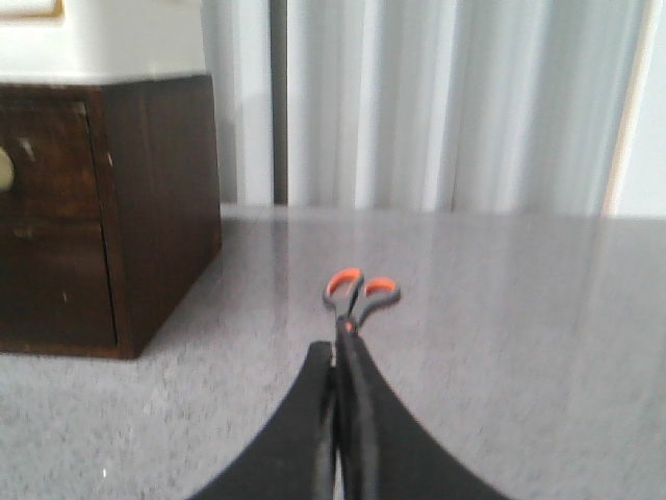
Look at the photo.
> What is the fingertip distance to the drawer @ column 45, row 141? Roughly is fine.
around 32cm
